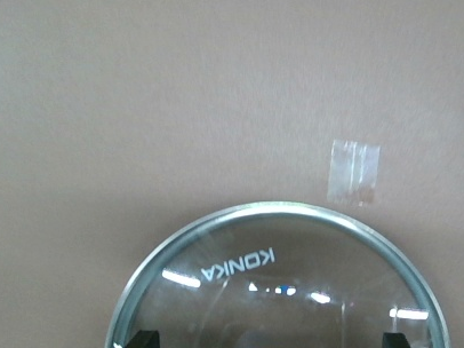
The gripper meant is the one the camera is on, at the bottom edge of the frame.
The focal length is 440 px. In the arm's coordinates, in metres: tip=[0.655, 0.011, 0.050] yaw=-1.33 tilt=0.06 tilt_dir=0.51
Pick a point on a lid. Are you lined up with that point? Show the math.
Lid: pixel (272, 271)
Going straight down, the gripper lands at: (281, 299)
Gap right in the image ~ -0.005 m
Gap up in the image ~ 0.015 m
Image right, in the arm's axes = (cos(yaw), sin(yaw)) = (cos(-1.33), sin(-1.33)) = (0.238, -0.971)
Image up, in the arm's axes = (-sin(yaw), cos(yaw)) = (0.971, 0.238)
Move = gap right * image right + gap up * image up = -0.005 * (0.238, -0.971) + 0.015 * (0.971, 0.238) = (0.013, 0.008) m
Goal = tip + move = (0.655, 0.011) + (0.013, 0.008) = (0.668, 0.019) m
Distance to move = sqrt(0.013**2 + 0.008**2) = 0.015 m
Lined up (within 0.02 m)? 0.015 < 0.02, so yes
